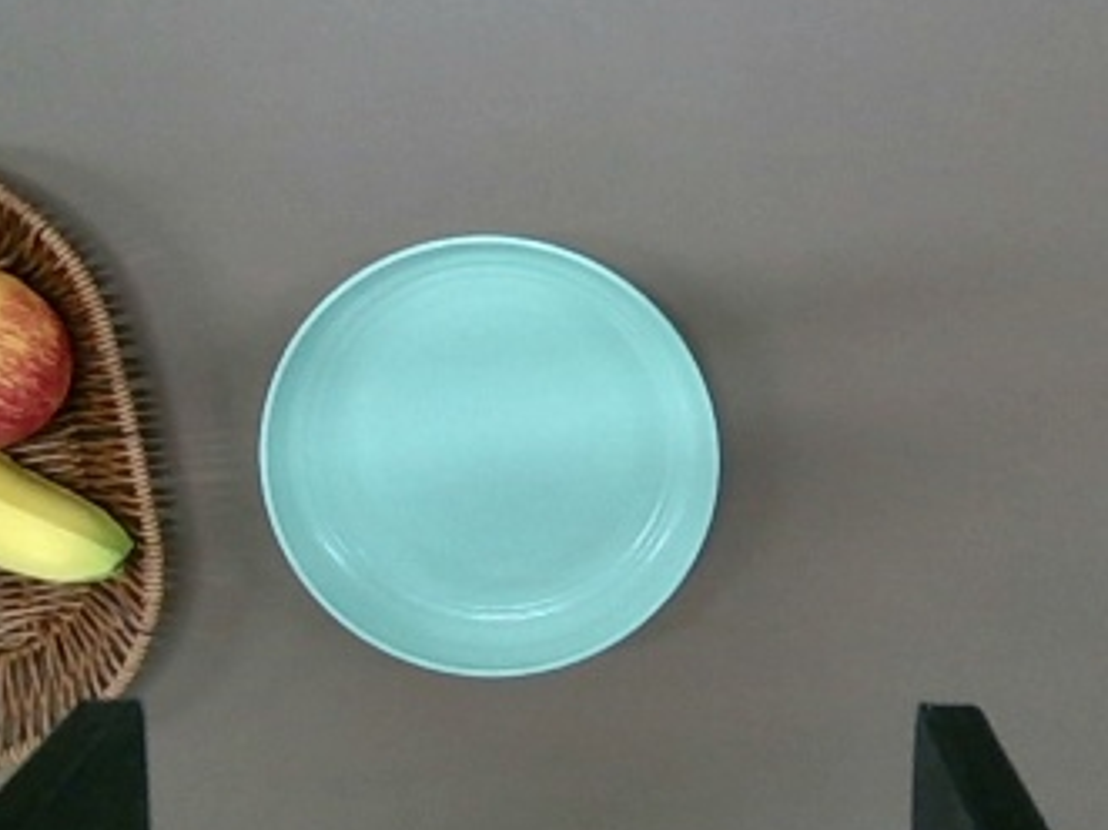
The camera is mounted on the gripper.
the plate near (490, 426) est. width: 7.7 inches.
